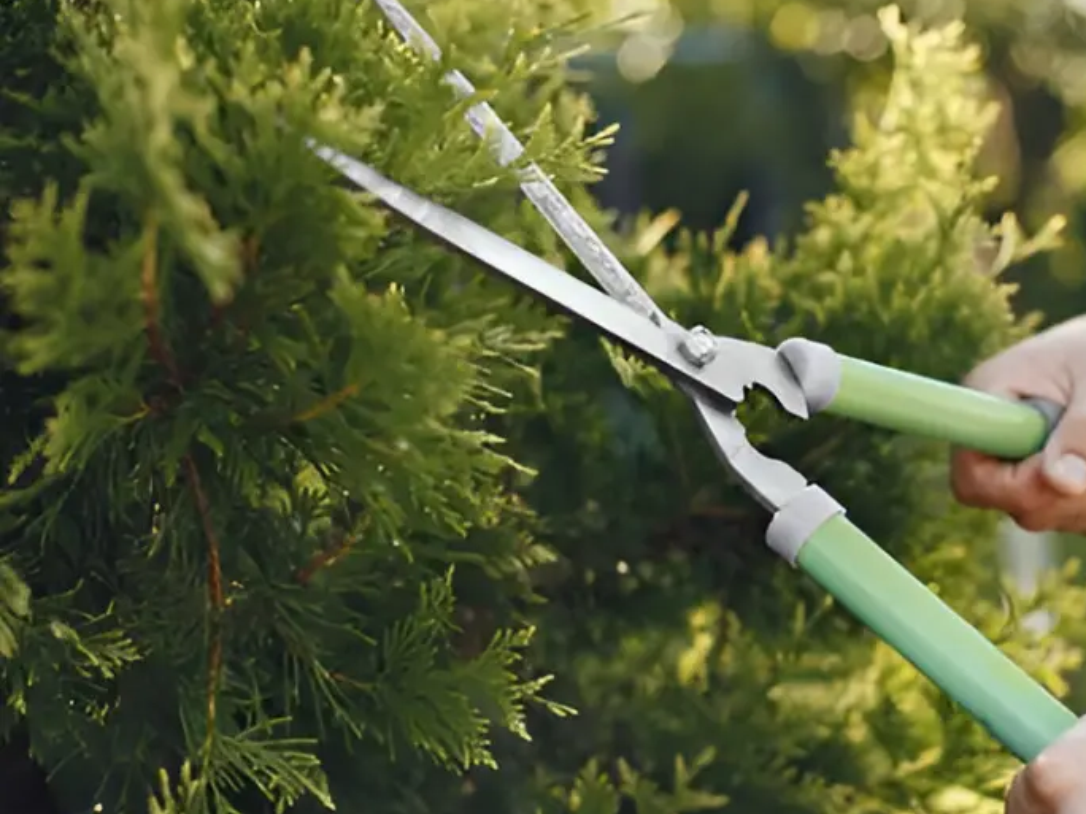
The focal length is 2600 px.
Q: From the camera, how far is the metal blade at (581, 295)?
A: The metal blade at (581, 295) sits about 106.8 centimeters away.
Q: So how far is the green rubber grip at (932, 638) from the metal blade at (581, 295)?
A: Best guess: 20.4 centimeters.
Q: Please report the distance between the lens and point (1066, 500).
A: Close to 122.9 centimeters.
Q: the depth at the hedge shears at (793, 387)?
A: Depth: 113.9 centimeters.
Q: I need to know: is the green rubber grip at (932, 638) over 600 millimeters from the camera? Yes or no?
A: yes
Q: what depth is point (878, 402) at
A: About 115.0 centimeters from the camera.
